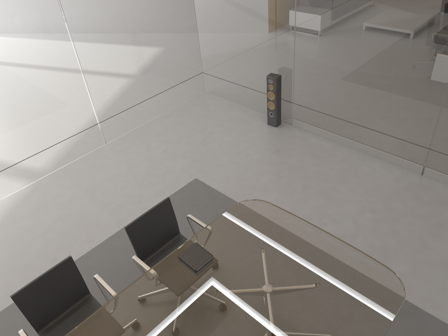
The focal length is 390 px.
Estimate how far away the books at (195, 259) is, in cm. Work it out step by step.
Edge pixels: (186, 248), (205, 265)
Actual size ≈ 17.3 cm
Size in the image = √((205 - 186)² + (265 - 248)²) = 25 px
Depth = focal length · actual size / size in the image = 390 · 17.3 / 25 = 269.9 cm
